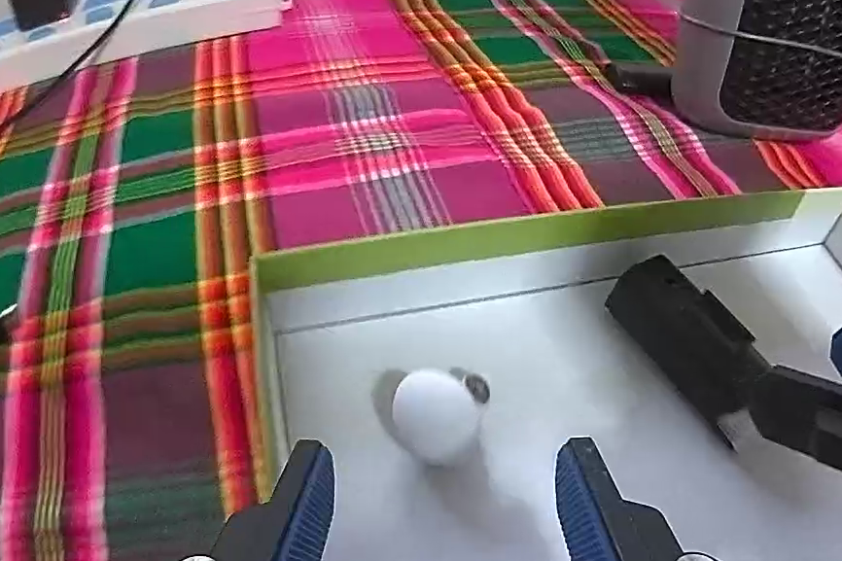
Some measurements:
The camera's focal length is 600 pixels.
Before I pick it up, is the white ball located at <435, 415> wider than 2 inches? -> no
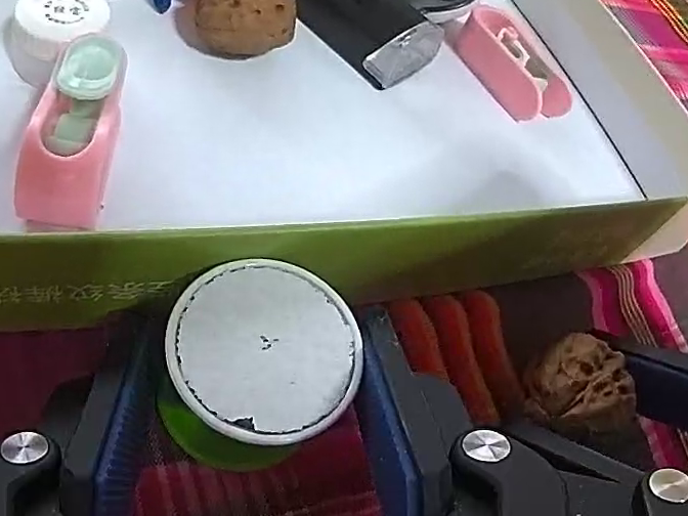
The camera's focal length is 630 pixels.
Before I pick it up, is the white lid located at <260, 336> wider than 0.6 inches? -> yes
